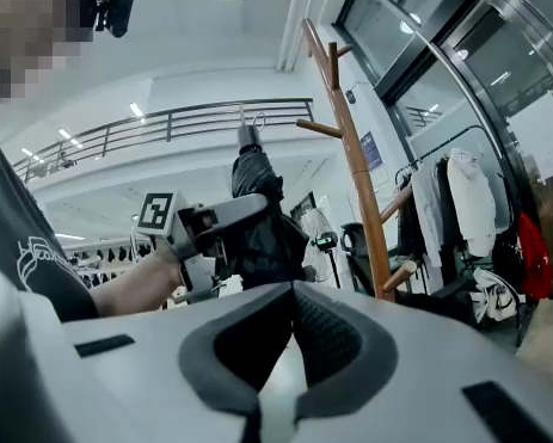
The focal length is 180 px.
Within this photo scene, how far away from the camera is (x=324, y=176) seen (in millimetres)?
3145

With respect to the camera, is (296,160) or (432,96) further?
(296,160)

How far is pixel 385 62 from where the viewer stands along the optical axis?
153.1 centimetres

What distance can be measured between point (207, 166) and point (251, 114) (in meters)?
1.204

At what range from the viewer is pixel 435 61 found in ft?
3.068

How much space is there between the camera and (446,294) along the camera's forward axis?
24.73 inches

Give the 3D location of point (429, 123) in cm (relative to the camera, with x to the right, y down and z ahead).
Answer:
(155.4, -95.8, 129.2)

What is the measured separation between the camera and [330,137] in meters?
2.638

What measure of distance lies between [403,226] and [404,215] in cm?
12.5

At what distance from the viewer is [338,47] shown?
1773 mm

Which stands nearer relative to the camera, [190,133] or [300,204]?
[190,133]

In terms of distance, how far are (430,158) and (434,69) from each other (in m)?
0.934

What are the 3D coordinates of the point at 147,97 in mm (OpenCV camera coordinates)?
(-2506, -2227, 2554)

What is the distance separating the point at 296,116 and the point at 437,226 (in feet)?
8.847

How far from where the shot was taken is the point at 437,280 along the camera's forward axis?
1.419m

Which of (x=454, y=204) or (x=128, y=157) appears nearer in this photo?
(x=454, y=204)

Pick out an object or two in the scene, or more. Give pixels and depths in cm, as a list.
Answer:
- umbrella [253,170]: 24.7 cm
- coat stand [358,162]: 26.8 cm

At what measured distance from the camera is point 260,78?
9.575 ft
